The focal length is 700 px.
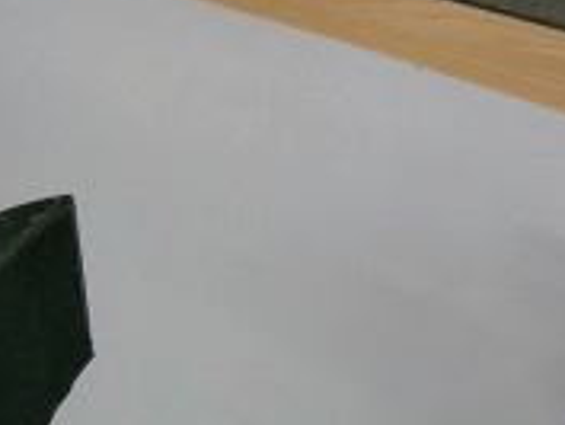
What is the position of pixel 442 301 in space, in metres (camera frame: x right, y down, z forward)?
(0.066, 0.037, 0.284)

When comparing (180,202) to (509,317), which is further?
(180,202)

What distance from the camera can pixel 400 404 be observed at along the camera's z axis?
25.8 centimetres

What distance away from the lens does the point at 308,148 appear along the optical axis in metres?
0.351

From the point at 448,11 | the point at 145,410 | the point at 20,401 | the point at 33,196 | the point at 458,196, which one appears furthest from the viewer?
the point at 448,11

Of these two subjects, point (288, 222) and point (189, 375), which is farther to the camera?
point (288, 222)

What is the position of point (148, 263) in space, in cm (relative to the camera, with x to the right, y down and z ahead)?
(-5.9, 2.3, 31.7)

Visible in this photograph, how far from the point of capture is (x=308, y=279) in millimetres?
300

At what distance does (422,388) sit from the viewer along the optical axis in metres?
0.261

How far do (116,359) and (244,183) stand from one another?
10.3 cm

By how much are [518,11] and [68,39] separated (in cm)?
122.8

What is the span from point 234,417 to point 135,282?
0.080 m

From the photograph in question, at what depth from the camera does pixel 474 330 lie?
0.273 metres

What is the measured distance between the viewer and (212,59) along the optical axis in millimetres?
410

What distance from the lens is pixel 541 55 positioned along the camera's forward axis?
1.334 feet

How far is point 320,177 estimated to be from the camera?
0.337 meters

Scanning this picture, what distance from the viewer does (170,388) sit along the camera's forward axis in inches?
10.85

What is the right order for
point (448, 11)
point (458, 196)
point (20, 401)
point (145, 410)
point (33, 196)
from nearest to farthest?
point (20, 401), point (145, 410), point (458, 196), point (33, 196), point (448, 11)

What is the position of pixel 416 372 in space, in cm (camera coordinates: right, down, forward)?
(5.2, 6.1, 26.5)

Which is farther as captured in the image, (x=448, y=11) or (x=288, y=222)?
(x=448, y=11)

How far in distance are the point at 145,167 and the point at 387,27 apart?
0.190 metres

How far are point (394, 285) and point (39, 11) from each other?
0.316 meters

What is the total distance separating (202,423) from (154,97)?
0.644 feet
